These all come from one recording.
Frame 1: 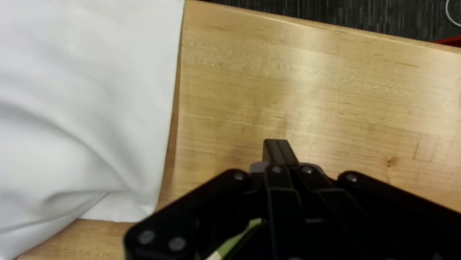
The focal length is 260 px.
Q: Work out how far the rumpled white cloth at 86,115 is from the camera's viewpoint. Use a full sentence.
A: By my estimate, the rumpled white cloth at 86,115 is 19.2 cm from the camera.
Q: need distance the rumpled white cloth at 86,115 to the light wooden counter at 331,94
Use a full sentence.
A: The distance separating the rumpled white cloth at 86,115 and the light wooden counter at 331,94 is roughly 19.7 cm.
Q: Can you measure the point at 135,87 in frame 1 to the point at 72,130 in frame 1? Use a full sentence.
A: A straight line from the point at 135,87 in frame 1 to the point at 72,130 in frame 1 would be 5.4 cm long.
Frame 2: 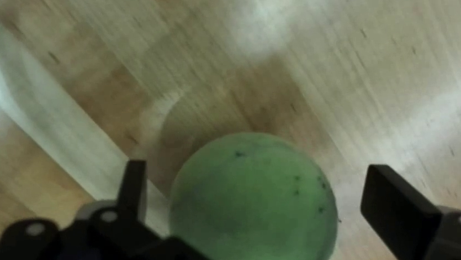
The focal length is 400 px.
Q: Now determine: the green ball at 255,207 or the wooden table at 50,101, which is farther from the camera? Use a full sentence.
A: Of the pair the green ball at 255,207 and the wooden table at 50,101, the one farther out is the wooden table.
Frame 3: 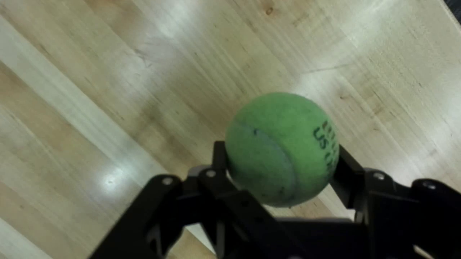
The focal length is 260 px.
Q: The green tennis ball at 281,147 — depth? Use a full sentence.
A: The estimated depth of the green tennis ball at 281,147 from the camera is 12.1 cm.
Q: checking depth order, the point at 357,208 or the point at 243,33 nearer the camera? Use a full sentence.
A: Of the two, the point at 357,208 and the point at 243,33, the one nearest the camera is the point at 357,208.
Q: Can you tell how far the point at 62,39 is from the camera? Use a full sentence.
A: The depth at the point at 62,39 is 20.5 cm.
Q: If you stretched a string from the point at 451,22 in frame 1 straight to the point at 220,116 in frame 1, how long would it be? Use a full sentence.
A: The 3D distance between the point at 451,22 in frame 1 and the point at 220,116 in frame 1 comes to 130.0 cm.
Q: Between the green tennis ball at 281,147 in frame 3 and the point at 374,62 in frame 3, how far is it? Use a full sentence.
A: The Euclidean distance from the point at 374,62 in frame 3 to the green tennis ball at 281,147 in frame 3 measures 15.1 cm.
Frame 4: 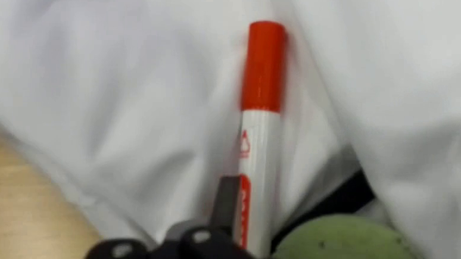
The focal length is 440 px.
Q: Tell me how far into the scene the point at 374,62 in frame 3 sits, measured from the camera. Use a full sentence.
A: Measured from the camera, the point at 374,62 in frame 3 is 21.9 cm away.
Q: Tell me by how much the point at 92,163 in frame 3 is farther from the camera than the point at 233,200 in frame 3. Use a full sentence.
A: The extra depth of the point at 92,163 in frame 3 over the point at 233,200 in frame 3 is 13.2 cm.
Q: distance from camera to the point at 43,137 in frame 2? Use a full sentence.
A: The depth of the point at 43,137 in frame 2 is 17.2 cm.
